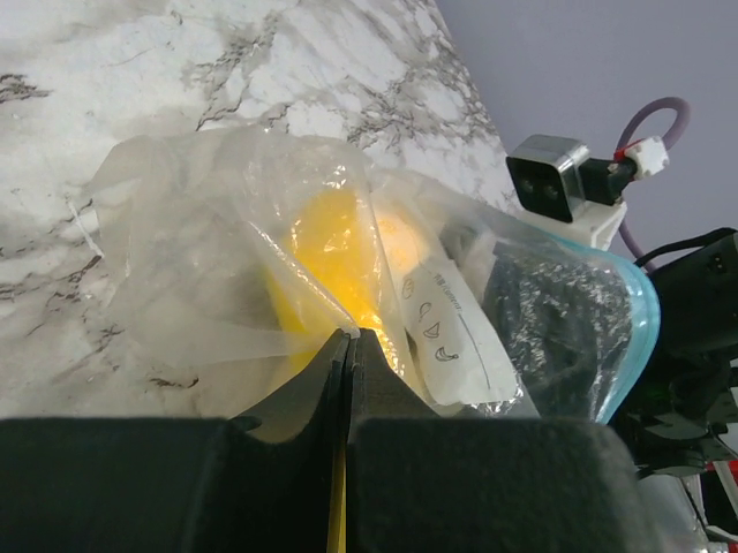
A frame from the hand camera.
**Question:** Let me know the depth of the spot at x=557, y=106.
1) 61.5 centimeters
2) 32.1 centimeters
**Answer:** 1

**Question:** Which is nearest the camera out of the spot at x=399, y=425 and the spot at x=44, y=42?
1) the spot at x=44, y=42
2) the spot at x=399, y=425
**Answer:** 2

**Question:** Measure the straight-line distance from the spot at x=399, y=425 to the spot at x=52, y=169.
1) 12.0 centimeters
2) 6.8 centimeters
3) 37.4 centimeters
4) 21.2 centimeters
**Answer:** 4

**Question:** Is the spot at x=443, y=167 less than 30 centimeters from the camera?
1) No
2) Yes
**Answer:** 1

**Question:** What's the spatial distance between the spot at x=44, y=42 and the spot at x=557, y=106?
1) 36.4 centimeters
2) 22.4 centimeters
3) 96.1 centimeters
4) 59.1 centimeters
**Answer:** 4

**Question:** What's the depth of the spot at x=52, y=169 in this frame?
1) 9.0 centimeters
2) 18.6 centimeters
**Answer:** 2

**Question:** Guess how far the spot at x=531, y=133 is from the lens.
1) 64.2 centimeters
2) 38.8 centimeters
3) 23.4 centimeters
4) 14.1 centimeters
**Answer:** 1

